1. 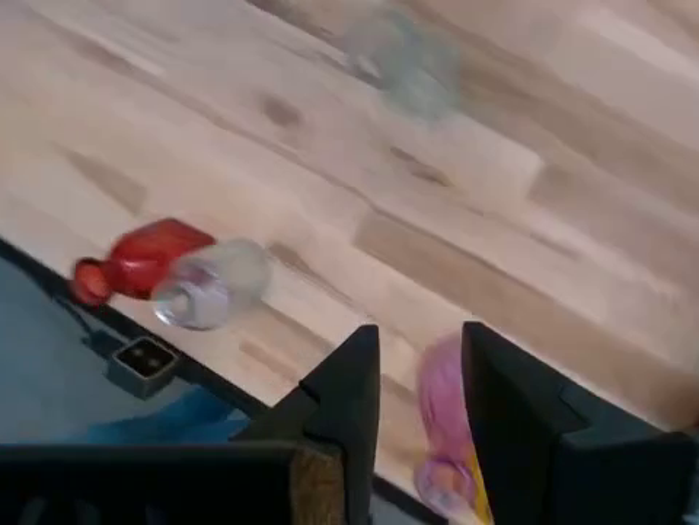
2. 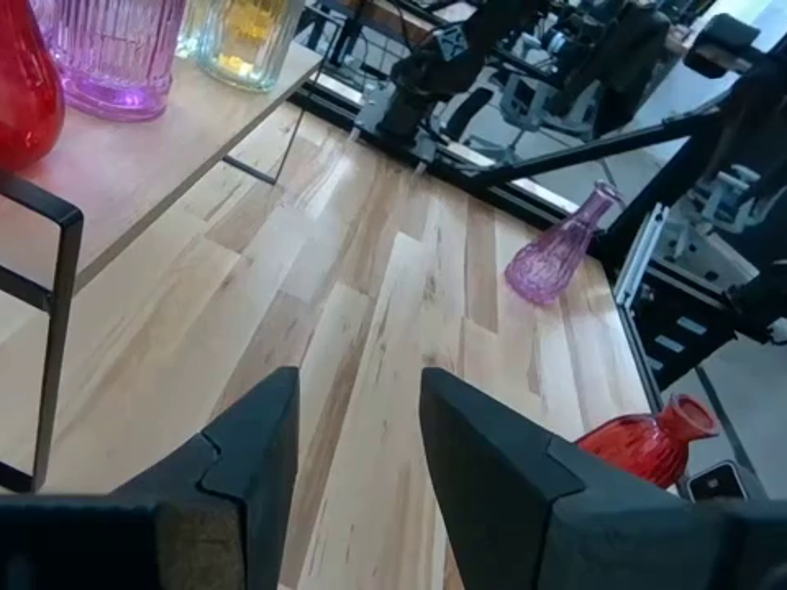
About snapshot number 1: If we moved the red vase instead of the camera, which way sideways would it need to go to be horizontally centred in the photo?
Right

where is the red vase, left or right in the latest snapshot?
Right

